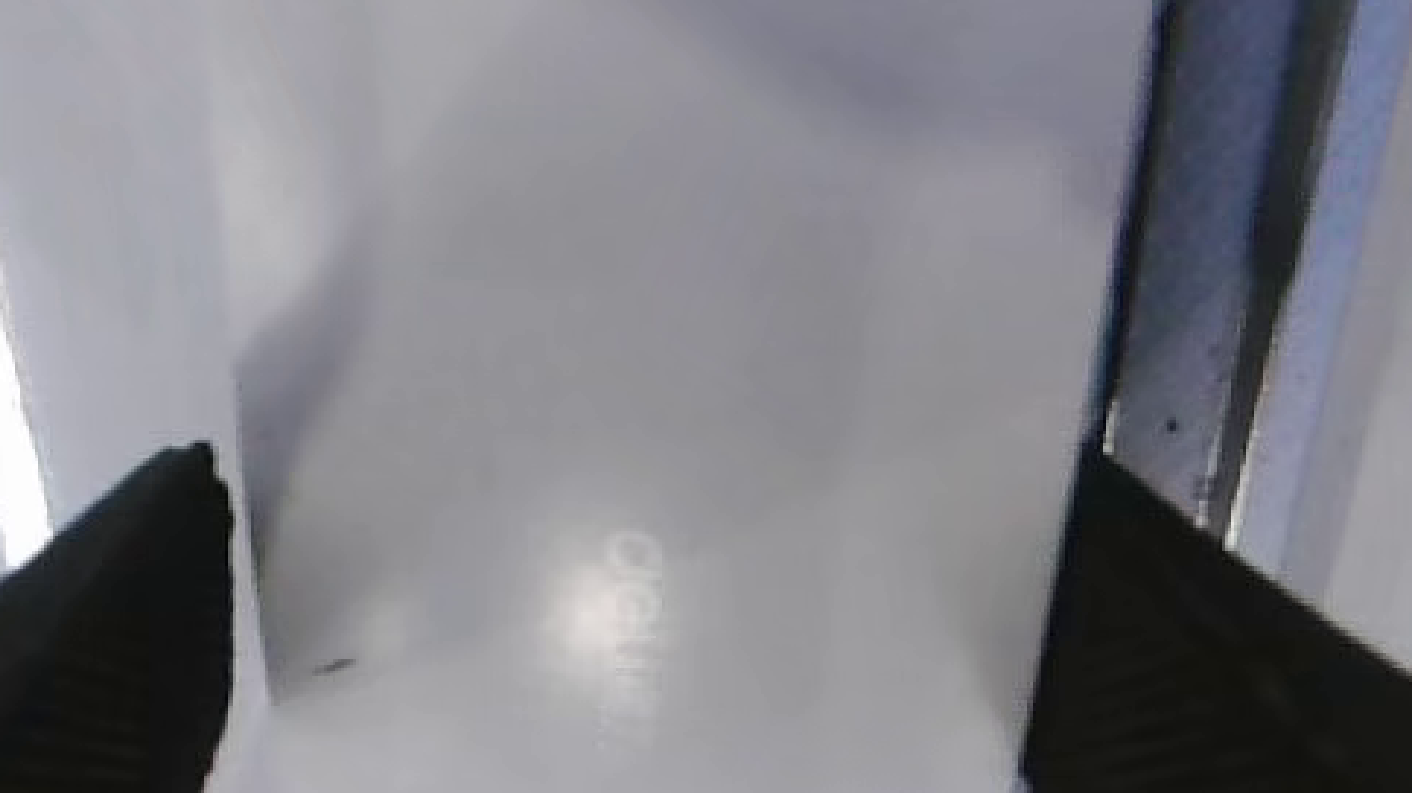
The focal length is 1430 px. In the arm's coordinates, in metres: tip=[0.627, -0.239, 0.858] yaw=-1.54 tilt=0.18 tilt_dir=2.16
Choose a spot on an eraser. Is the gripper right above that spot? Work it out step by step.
Eraser: at (675, 255)
Going straight down, the gripper lands at: (608, 532)
Offset right in the picture ≈ 0.005 m
Offset up in the picture ≈ 0.033 m
Picture right, in the arm's axes = (cos(yaw), sin(yaw)) = (cos(-1.54), sin(-1.54)) = (0.031, -1.000)
Picture up, in the arm's axes = (-sin(yaw), cos(yaw)) = (1.000, 0.031)
Move = offset right · picture right + offset up · picture up = 0.005 · (0.031, -1.000) + 0.033 · (1.000, 0.031) = (0.033, -0.004) m
New position = tip + move = (0.627, -0.239) + (0.033, -0.004) = (0.660, -0.243) m
Length of the move = √(0.033² + (-0.004)²) = 0.033 m
Lined up (within 0.02 m)? 0.033 ≥ 0.02, so no
